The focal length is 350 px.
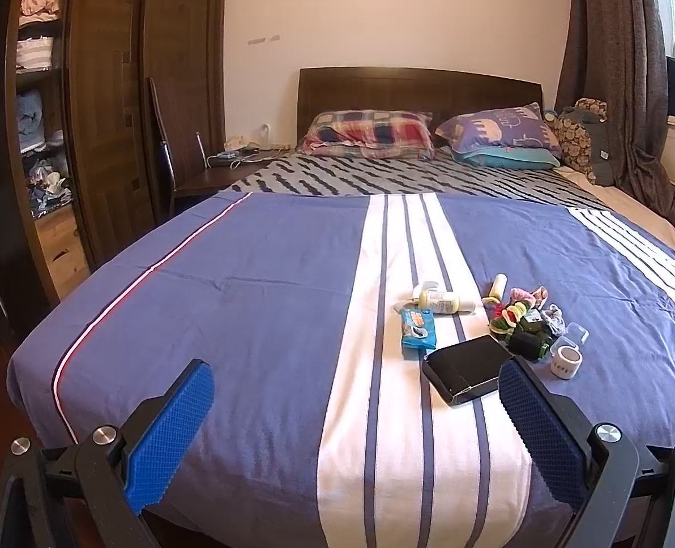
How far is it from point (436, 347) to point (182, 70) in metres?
2.008

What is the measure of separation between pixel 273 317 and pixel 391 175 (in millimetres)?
1012

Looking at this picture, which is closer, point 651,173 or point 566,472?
point 566,472

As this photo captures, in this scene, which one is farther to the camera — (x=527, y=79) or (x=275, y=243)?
(x=527, y=79)

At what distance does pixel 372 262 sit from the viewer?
25.00 inches

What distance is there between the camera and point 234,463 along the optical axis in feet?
0.957

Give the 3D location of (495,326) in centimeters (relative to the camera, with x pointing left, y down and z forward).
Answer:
(-20.3, 6.9, 41.5)

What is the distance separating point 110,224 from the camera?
4.396ft

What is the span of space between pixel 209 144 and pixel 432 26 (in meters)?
1.593

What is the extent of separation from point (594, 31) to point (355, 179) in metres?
1.658

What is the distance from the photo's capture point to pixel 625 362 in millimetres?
330

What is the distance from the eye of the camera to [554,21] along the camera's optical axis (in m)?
1.420

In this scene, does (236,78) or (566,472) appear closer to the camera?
(566,472)

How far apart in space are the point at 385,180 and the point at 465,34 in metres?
1.300

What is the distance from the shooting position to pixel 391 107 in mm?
1854

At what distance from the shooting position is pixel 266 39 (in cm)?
183.8

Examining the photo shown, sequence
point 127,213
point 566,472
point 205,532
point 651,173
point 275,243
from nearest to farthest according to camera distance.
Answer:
point 566,472
point 205,532
point 275,243
point 651,173
point 127,213

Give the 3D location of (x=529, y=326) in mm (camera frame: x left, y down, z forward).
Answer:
(-246, 70, 398)

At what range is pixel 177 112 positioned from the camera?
63.05 inches

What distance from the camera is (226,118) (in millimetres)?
2127

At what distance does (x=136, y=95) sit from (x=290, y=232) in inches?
50.45

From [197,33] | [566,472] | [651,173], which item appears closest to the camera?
[566,472]

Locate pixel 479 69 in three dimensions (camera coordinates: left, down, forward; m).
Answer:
(-0.842, -1.233, 1.711)
